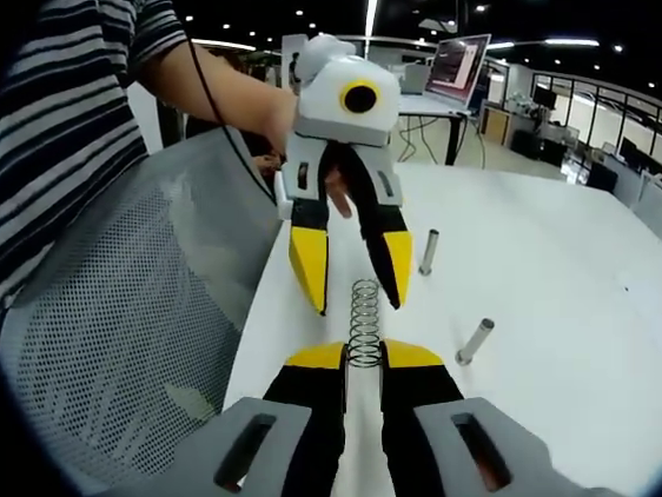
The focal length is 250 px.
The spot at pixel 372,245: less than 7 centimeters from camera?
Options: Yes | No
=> No
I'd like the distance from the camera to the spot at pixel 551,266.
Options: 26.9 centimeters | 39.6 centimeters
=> 26.9 centimeters
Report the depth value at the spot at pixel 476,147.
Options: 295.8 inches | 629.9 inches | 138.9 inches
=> 138.9 inches
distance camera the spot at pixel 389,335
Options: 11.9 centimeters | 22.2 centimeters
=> 22.2 centimeters
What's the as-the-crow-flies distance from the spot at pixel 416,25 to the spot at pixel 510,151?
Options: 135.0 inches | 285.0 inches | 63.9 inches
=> 135.0 inches
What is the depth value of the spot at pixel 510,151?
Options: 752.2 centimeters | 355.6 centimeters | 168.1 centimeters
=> 355.6 centimeters
